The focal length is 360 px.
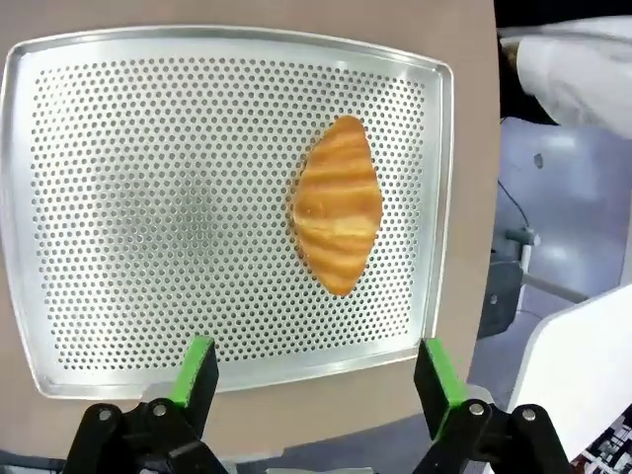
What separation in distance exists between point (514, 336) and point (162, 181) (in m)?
2.052

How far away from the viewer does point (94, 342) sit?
258 millimetres

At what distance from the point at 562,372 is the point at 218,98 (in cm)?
70.8

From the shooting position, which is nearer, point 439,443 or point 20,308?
point 439,443

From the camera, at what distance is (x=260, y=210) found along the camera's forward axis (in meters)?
0.288

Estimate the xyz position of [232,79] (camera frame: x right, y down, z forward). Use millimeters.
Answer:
(-68, -131, 259)

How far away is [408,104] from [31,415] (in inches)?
19.16

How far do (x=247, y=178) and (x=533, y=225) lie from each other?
6.045 feet

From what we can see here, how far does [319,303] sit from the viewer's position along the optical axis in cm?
32.2

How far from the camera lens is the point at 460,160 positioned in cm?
34.7

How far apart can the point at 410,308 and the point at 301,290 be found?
12.4cm

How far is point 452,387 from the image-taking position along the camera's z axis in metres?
0.101

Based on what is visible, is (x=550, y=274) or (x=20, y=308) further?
(x=550, y=274)

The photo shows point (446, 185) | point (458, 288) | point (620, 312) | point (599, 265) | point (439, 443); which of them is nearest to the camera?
point (439, 443)

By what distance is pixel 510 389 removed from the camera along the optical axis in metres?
1.892

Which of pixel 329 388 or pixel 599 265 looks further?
pixel 599 265

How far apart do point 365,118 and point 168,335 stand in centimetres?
25.5

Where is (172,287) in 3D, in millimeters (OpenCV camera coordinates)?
(-119, 36, 277)

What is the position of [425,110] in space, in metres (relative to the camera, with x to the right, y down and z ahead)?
(0.104, -0.129, 0.320)

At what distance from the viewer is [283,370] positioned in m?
0.322

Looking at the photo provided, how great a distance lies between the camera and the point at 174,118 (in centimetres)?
25.1

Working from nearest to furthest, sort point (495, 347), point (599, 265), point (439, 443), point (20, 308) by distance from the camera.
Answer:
1. point (439, 443)
2. point (20, 308)
3. point (495, 347)
4. point (599, 265)

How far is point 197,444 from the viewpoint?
0.079 metres
